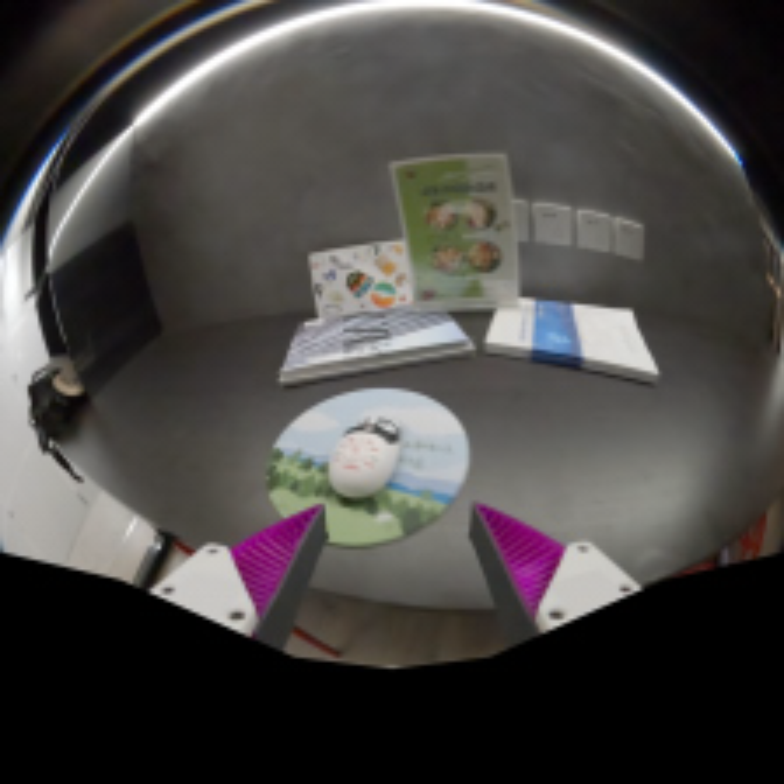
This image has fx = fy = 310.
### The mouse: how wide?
0.060 meters.

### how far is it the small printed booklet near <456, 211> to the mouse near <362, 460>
0.463 meters.

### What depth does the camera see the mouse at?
0.269 meters.

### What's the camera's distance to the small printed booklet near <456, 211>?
0.479 meters.

